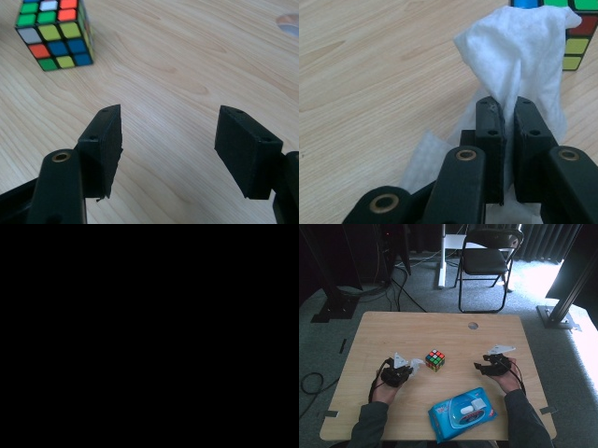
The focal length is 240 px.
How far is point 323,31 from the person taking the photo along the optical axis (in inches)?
9.79

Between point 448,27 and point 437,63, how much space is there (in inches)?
1.67

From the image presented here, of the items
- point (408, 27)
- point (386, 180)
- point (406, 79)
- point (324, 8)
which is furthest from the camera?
point (324, 8)

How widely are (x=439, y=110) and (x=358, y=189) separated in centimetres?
7.5

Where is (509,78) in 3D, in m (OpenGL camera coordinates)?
(0.025, 0.013, -0.097)

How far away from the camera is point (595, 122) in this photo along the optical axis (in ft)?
0.518

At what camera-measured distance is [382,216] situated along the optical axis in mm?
56

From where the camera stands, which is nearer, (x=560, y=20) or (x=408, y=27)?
(x=560, y=20)

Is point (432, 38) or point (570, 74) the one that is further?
point (432, 38)

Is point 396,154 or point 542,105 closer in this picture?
point 542,105

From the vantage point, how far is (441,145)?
168 mm

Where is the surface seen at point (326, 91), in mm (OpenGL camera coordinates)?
(-98, 17, -211)

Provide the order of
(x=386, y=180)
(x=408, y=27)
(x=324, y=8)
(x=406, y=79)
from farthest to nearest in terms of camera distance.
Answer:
(x=324, y=8) > (x=408, y=27) > (x=406, y=79) > (x=386, y=180)

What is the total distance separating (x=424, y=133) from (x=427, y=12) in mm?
128

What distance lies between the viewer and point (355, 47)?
0.758 ft

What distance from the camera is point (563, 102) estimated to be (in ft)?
0.556

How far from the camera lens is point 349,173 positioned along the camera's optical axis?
0.173 m

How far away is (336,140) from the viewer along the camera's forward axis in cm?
18.7

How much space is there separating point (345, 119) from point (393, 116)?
0.037 meters

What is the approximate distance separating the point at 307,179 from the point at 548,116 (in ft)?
0.530

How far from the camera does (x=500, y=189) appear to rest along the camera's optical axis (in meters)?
0.078

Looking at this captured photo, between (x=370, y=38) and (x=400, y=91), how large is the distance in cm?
7.0

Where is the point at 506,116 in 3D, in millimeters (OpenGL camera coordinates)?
(23, -2, -93)
